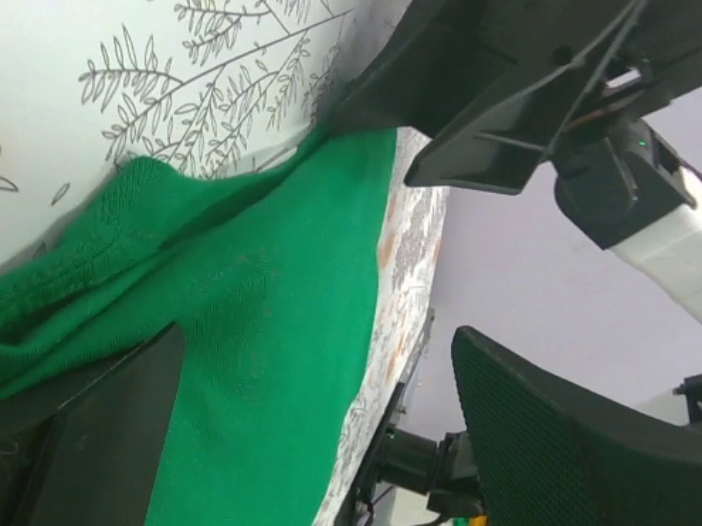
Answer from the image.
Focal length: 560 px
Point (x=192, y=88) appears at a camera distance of 0.15 m.
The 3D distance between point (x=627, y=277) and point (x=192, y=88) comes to 0.75 m.
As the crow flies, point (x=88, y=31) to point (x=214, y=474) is 0.14 m.
